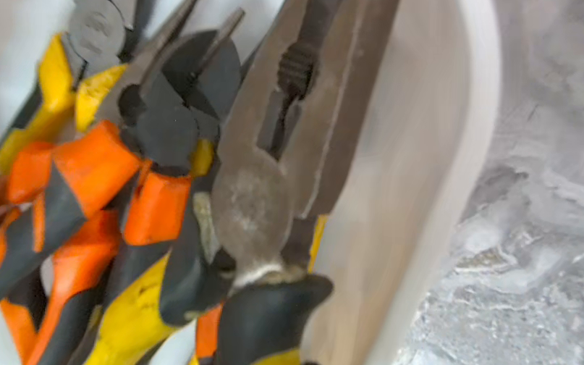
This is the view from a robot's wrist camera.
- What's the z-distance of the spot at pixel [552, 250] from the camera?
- 6.6 inches
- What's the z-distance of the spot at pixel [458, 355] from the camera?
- 7.1 inches
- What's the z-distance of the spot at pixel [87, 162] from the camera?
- 5.2 inches
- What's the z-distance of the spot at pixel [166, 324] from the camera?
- 4.3 inches
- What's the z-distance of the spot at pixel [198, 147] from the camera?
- 5.6 inches
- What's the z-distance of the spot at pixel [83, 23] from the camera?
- 6.0 inches
